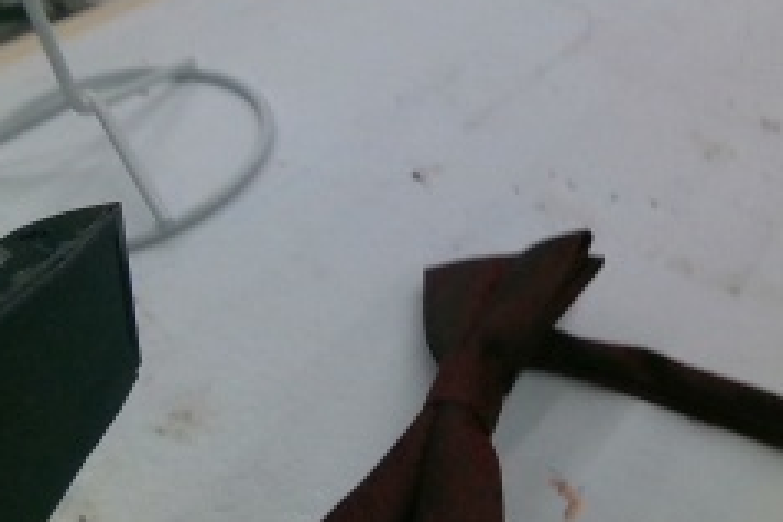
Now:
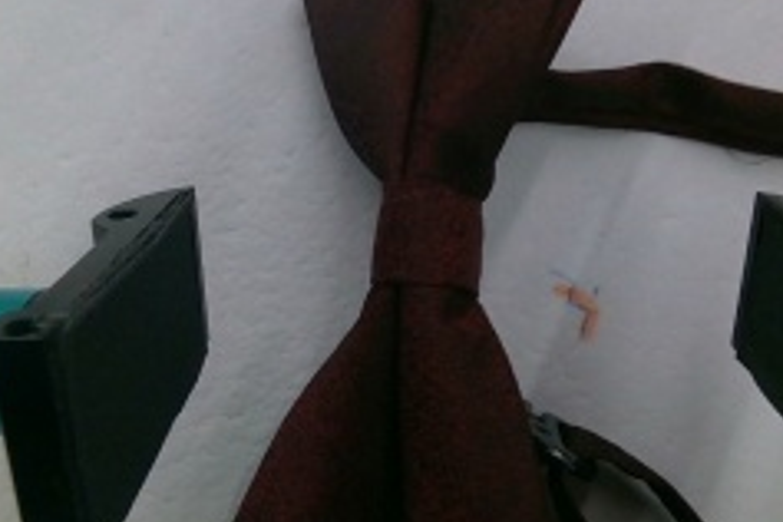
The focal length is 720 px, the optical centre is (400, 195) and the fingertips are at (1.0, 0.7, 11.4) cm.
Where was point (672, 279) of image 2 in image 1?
[639, 492]
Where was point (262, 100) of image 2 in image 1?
[383, 332]
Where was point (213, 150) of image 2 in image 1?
[343, 353]
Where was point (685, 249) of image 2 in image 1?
[652, 475]
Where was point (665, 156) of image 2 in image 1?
[643, 414]
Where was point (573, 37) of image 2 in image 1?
[588, 333]
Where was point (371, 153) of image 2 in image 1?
[441, 345]
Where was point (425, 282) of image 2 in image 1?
[457, 403]
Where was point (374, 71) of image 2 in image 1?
[454, 307]
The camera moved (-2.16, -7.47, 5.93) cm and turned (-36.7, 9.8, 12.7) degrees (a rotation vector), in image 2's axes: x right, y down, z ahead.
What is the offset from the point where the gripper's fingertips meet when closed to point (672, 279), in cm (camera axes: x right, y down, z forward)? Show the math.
Same point in image 1: (639, 492)
Lens distortion: small
Without the rotation = (639, 492) rotated by (36.7, -9.8, -12.7) degrees = (505, -31)
Disparity in y = -31 − 279 = -310 px
Pixels from centre = -31 − 195 = -226 px
Depth = (focal length × move down − pixels from centre × move ahead) / disparity = (720 × (-7.47) − (-226) × 5.93) / (-310) = (-5378.4 − (-1340.18)) / (-310) = -4038.22 / (-310) = 13.0 cm
Right of the camera = (x − centre x) × depth / focal length = (672 − 400) × 13.0 / 720 = 4.9 cm
Down from the camera = (y − centre y) × depth / focal length = (279 − 195) × 13.0 / 720 = 1.5 cm
Offset = (right, down, depth) − fingertips = (4.9, 1.5, 13.0) − (1.0, 0.7, 11.4) = (3.9, 0.8, 1.6) cm
Would the fingertips close on that exact spot? maybe
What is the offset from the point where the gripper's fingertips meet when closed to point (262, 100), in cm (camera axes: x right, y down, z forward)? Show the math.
Same point in image 1: (383, 332)
Lens distortion: small
Without the rotation = (383, 332) rotated by (36.7, -9.8, -12.7) degrees = (225, -138)
Disparity in y = -138 − 100 = -238 px
Pixels from centre = -138 − 195 = -333 px
Depth = (focal length × move down − pixels from centre × move ahead) / disparity = (720 × (-7.47) − (-333) × 5.93) / (-238) = (-5378.4 − (-1974.69)) / (-238) = -3403.71 / (-238) = 14.3 cm
Right of the camera = (x − centre x) × depth / focal length = (262 − 400) × 14.3 / 720 = -2.7 cm
Down from the camera = (y − centre y) × depth / focal length = (100 − 195) × 14.3 / 720 = -1.9 cm
Offset = (right, down, depth) − fingertips = (-2.7, -1.9, 14.3) − (1.0, 0.7, 11.4) = (-3.7, -2.6, 2.9) cm
Would the fingertips close on that exact spot? no
